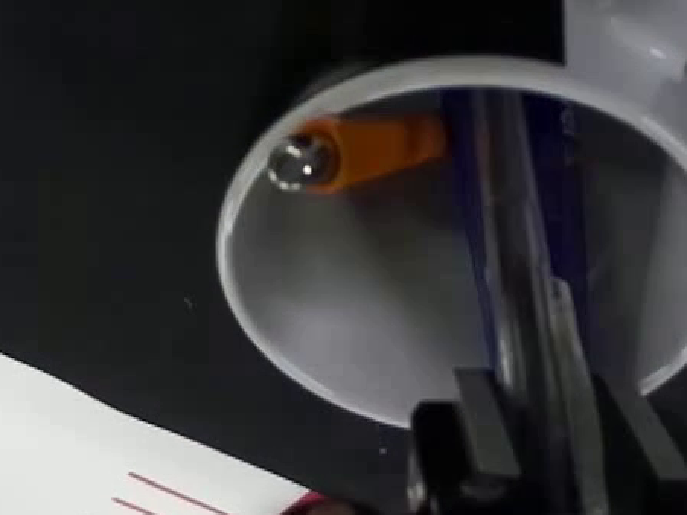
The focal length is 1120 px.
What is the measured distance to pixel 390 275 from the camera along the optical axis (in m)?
0.23

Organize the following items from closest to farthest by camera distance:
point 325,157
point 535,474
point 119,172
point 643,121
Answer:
point 535,474 < point 643,121 < point 325,157 < point 119,172

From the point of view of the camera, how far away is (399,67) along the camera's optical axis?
0.554 ft

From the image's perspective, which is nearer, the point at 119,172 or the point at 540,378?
the point at 540,378

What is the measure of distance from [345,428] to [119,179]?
135mm

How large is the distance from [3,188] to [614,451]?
0.25 m

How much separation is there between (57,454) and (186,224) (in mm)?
167

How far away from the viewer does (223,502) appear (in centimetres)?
47.1

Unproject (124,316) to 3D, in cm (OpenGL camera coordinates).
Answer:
(-7.6, -2.1, -38.3)

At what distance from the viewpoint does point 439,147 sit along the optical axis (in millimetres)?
221

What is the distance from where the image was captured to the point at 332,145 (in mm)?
187

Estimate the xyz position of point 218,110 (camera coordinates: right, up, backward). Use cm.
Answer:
(-3.5, 4.1, -31.1)

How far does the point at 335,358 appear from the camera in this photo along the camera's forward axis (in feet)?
0.73

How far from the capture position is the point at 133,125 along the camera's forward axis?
32.0cm

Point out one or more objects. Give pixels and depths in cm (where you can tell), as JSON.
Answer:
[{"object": "orange pen", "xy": [380, 150], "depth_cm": 19.9}, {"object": "clear pen", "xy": [515, 238]}]

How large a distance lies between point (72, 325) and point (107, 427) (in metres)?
0.07

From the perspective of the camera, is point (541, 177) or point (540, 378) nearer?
point (540, 378)

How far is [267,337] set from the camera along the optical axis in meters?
0.21
